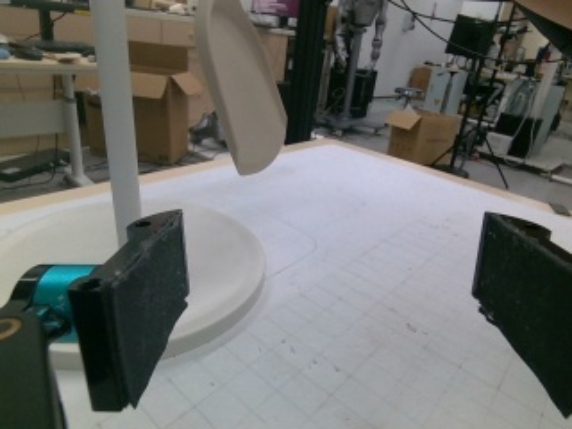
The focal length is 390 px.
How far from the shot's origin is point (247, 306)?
273 mm

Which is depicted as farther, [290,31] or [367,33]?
[367,33]

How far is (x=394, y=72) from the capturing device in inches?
186.76

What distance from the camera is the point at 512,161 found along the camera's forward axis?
3.282 m

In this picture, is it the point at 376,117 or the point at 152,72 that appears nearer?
the point at 152,72

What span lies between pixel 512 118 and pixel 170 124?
112.59 inches

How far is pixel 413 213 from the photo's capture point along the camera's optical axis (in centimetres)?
47.5

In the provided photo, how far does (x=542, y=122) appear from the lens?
3286 mm

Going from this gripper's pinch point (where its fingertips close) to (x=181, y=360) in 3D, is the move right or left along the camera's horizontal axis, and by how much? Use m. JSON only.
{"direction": "left", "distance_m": 0.074}

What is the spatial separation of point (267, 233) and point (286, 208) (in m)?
0.068

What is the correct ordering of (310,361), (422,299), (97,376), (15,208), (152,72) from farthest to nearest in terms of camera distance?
(152,72) > (15,208) > (422,299) > (310,361) > (97,376)

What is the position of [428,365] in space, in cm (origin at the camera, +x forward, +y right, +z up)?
(24.5, 9.1, -9.6)

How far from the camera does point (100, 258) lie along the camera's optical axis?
29.4 cm

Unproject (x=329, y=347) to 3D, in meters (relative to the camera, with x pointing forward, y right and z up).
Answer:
(0.251, 0.029, -0.087)

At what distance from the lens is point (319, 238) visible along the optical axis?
38.8cm

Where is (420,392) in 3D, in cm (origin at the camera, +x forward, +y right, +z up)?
(22.5, 7.9, -10.4)

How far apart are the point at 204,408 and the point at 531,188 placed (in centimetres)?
317.8

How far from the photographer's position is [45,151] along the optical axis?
2029 millimetres

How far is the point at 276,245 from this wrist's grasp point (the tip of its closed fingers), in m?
0.253

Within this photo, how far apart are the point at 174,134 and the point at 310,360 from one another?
2.111 m

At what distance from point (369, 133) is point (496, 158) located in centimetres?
110.7

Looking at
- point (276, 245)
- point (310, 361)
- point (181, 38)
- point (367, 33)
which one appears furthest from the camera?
point (367, 33)

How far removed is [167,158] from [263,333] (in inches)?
82.19

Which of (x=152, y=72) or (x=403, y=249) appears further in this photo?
(x=152, y=72)

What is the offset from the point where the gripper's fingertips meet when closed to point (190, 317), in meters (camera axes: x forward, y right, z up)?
(0.134, -0.073, -0.059)

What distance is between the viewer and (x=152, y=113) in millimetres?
2077

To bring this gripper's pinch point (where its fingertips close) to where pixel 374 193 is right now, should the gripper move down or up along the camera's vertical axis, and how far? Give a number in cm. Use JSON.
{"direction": "up", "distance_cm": 3.4}
